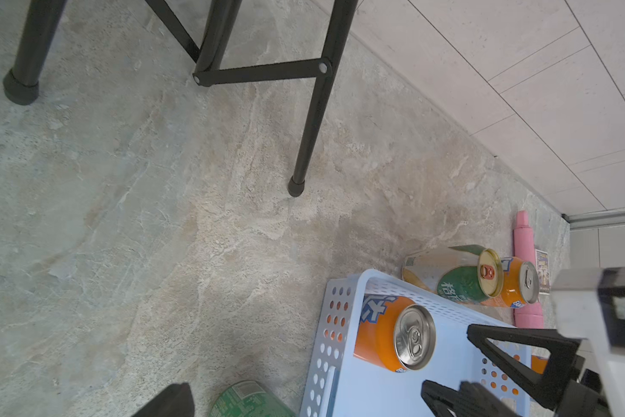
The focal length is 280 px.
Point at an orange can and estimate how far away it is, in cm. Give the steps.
Location: (396, 328)
Opposite edges: (358, 326), (435, 340)
Size in pixels = √((435 - 358)² + (340 - 326)²) = 78 px
Real size ≈ 7.2 cm
Distance from the camera = focal length · real size / size in pixels = 280 · 7.2 / 78 = 25.8 cm
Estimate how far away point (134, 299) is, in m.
0.243
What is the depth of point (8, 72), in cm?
20.0
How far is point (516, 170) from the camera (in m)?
0.648
